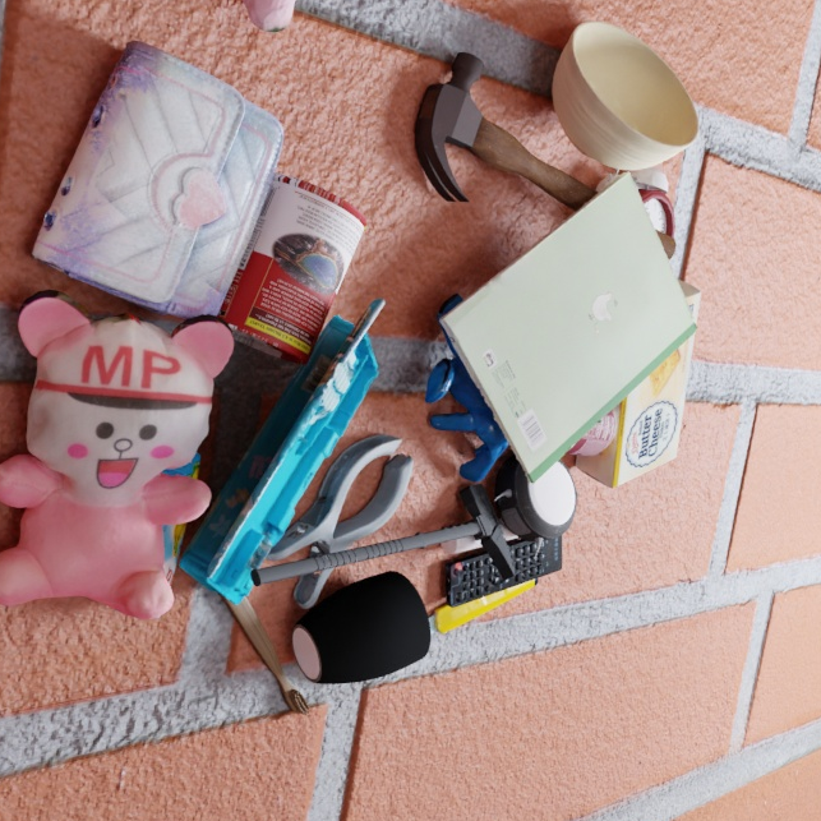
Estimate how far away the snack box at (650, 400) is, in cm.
122.1
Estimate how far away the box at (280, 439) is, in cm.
87.2
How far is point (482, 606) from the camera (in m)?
1.169
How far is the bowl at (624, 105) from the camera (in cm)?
109.5
